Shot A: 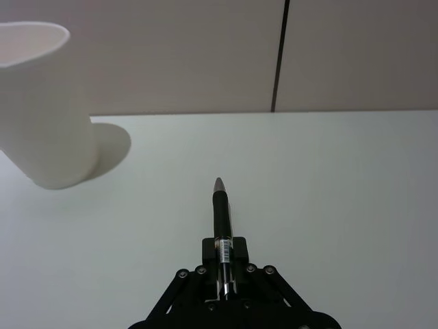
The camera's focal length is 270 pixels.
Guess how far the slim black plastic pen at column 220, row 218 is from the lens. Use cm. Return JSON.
{"answer_cm": 17.8}

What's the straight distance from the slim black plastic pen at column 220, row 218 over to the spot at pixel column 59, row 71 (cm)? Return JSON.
{"answer_cm": 14.5}

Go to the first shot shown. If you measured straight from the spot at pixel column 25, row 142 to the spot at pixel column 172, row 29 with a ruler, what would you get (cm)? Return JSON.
{"answer_cm": 16.0}

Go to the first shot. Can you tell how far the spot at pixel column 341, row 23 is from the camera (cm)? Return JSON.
{"answer_cm": 25.1}

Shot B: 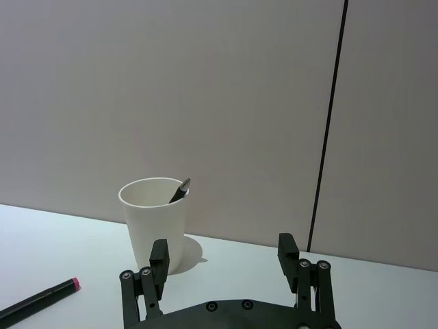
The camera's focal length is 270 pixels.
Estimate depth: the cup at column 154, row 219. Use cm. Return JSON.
{"answer_cm": 31.6}

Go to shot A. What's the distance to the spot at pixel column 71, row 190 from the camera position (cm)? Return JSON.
{"answer_cm": 24.2}

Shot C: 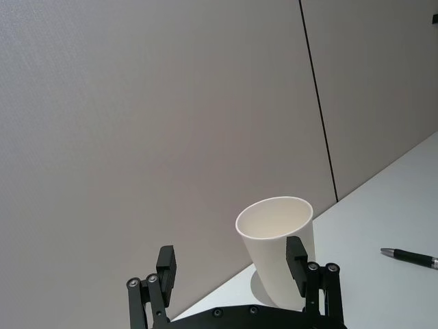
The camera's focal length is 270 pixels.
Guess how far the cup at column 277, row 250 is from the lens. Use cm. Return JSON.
{"answer_cm": 28.3}

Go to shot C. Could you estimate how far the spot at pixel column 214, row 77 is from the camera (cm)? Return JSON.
{"answer_cm": 35.4}

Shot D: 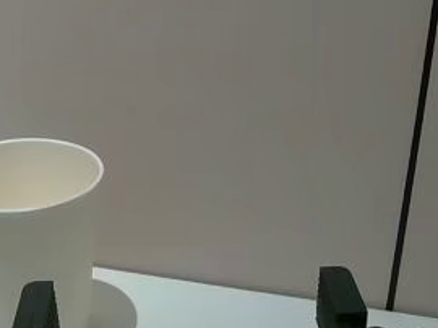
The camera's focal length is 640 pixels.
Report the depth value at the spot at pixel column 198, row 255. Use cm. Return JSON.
{"answer_cm": 44.2}

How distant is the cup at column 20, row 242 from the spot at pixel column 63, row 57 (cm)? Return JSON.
{"answer_cm": 13.7}

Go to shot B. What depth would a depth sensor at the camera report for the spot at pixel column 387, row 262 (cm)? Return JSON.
{"answer_cm": 38.9}

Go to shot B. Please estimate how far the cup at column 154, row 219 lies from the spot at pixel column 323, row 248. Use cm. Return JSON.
{"answer_cm": 25.8}

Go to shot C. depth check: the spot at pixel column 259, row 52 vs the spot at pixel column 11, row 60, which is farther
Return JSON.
{"answer": "spot at pixel column 259, row 52"}

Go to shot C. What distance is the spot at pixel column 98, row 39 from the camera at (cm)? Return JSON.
{"answer_cm": 28.0}

